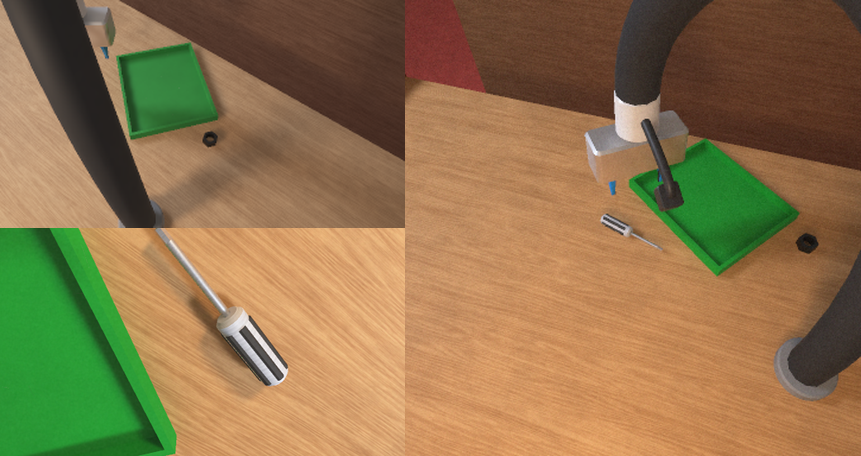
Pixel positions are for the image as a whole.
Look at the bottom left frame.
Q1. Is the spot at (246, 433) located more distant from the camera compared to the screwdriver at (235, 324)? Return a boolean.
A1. True

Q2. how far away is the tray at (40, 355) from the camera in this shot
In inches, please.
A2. Maybe 9.2 in.

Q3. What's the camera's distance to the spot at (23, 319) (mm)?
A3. 219 mm or so.

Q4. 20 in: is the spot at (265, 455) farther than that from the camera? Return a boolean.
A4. False

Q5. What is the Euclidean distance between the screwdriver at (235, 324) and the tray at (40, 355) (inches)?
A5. Close to 5.8 in.

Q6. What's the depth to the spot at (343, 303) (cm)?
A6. I'd estimate 22.0 cm.

